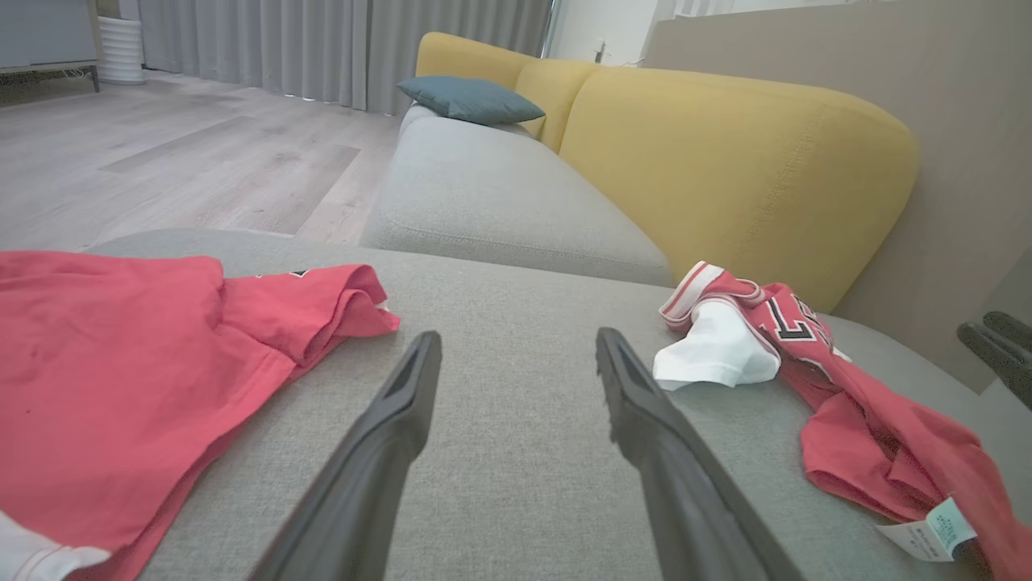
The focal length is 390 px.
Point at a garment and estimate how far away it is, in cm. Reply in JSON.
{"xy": [893, 457], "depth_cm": 27.8}
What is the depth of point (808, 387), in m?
0.344
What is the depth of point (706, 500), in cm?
6.0
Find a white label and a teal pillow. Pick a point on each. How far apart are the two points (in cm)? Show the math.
White label: at (930, 537), depth ≈ 22.0 cm
Teal pillow: at (471, 99), depth ≈ 155.6 cm
Gap across the image ≈ 106.1 cm
Depth gap = 155.6 - 22.0 = 133.6 cm
Straight-line distance = √(gap across the image² + depth gap²) = √(106.1² + 133.6²) = 170.6 cm
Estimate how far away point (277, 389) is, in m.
0.234
